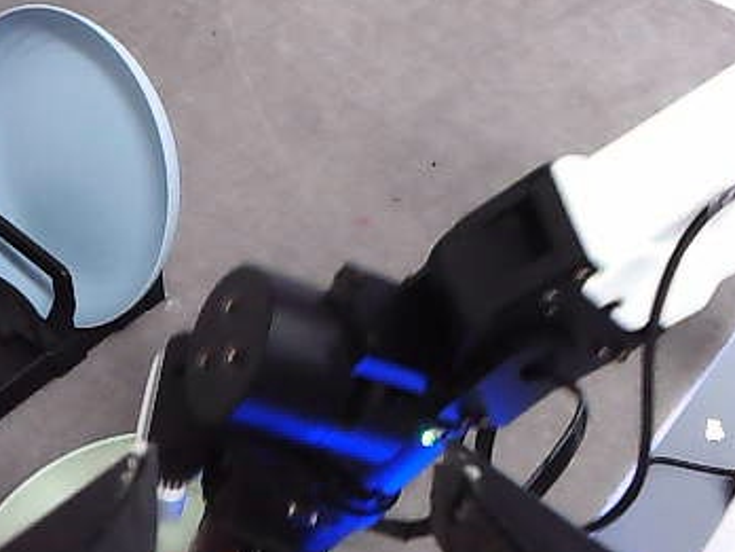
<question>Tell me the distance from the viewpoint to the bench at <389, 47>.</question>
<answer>0.866 m</answer>
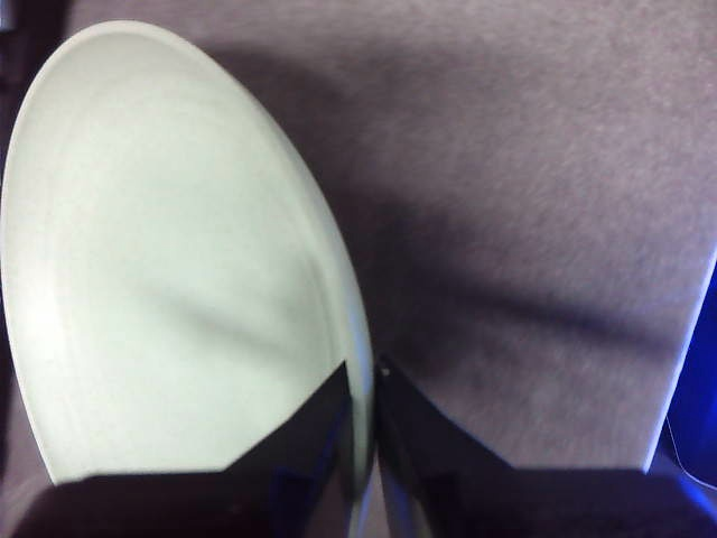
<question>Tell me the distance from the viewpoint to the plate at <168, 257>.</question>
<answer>0.192 m</answer>
